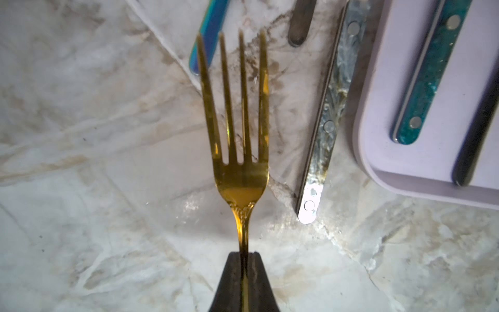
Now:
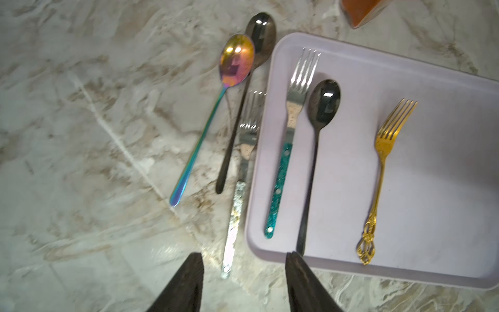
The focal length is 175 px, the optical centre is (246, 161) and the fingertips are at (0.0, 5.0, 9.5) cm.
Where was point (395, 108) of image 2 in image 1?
out of view
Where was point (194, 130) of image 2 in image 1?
out of view
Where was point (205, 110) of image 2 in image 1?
out of view
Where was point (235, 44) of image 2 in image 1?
out of view
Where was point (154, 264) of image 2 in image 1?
[169, 193]
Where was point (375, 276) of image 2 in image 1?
out of view
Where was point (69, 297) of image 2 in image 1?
[34, 245]
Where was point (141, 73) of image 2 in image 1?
out of view
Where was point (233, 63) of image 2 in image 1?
out of view
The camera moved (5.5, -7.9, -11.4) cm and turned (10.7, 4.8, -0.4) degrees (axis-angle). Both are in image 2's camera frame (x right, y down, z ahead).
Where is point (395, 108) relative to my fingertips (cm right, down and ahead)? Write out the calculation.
Match in image 1: out of view, so can't triangulate
Depth ≈ 23.4 cm
Right of the camera ≈ 19.9 cm
Down from the camera ≈ -6.7 cm
From the fingertips = (right, down, depth) − fingertips = (19.9, -6.7, 23.4) − (0.0, 5.0, 9.5) = (19.9, -11.7, 13.9) cm
Between the fingers? no
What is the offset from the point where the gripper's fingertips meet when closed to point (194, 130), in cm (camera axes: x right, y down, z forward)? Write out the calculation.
Match in image 1: out of view, so can't triangulate
Depth ≈ 22.2 cm
Right of the camera = (x − centre x) × depth ÷ focal length = (194 − 246) × 22.2 ÷ 175 = -6.6 cm
Down from the camera = (y − centre y) × depth ÷ focal length = (130 − 161) × 22.2 ÷ 175 = -3.9 cm
From the fingertips = (right, down, depth) − fingertips = (-6.6, -3.9, 22.2) − (0.0, 5.0, 9.5) = (-6.6, -8.9, 12.7) cm
Between the fingers? no
